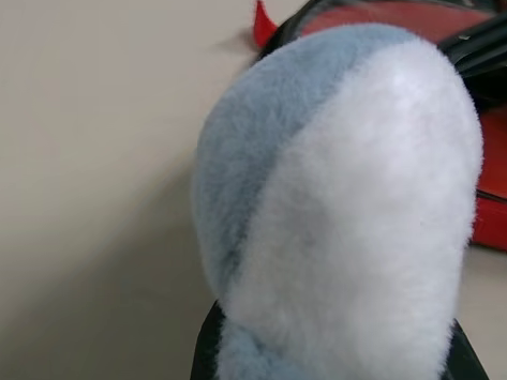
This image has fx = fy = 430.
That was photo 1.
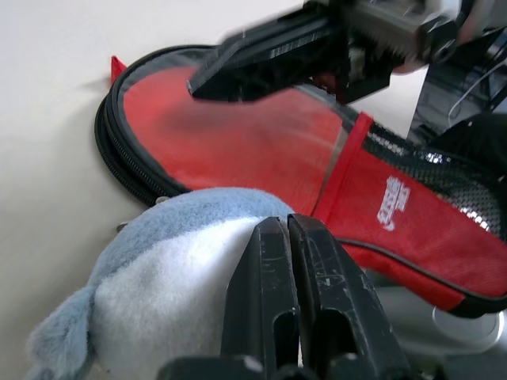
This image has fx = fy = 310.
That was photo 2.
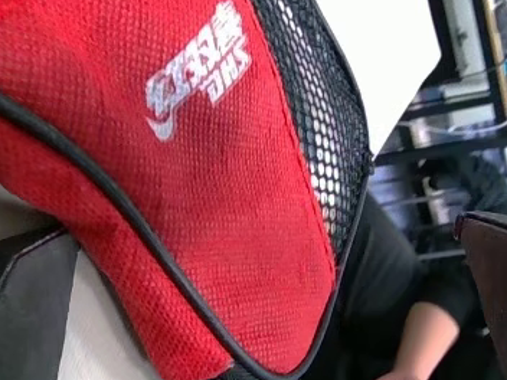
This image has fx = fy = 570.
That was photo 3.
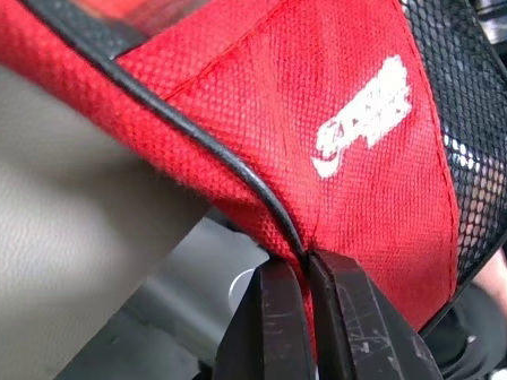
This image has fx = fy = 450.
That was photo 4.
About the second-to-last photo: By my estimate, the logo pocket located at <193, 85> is 4.3 inches from the camera.
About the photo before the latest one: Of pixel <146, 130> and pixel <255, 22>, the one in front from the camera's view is pixel <146, 130>.
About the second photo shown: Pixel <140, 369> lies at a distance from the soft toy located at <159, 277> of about 0.9 inches.
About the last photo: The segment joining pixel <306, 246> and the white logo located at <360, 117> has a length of 1.5 inches.
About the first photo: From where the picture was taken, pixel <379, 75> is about 2.4 inches away.
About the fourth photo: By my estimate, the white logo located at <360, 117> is 4.4 inches from the camera.
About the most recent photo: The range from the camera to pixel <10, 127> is 3.2 inches.
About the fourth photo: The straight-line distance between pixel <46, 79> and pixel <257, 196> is 1.5 inches.
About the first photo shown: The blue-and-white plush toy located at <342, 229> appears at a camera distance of 2.3 inches.
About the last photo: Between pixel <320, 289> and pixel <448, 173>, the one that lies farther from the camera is pixel <448, 173>.
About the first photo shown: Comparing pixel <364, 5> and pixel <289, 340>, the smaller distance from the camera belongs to pixel <289, 340>.
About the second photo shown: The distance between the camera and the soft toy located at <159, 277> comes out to 3.3 inches.
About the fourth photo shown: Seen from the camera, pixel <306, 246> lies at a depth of 3.8 inches.
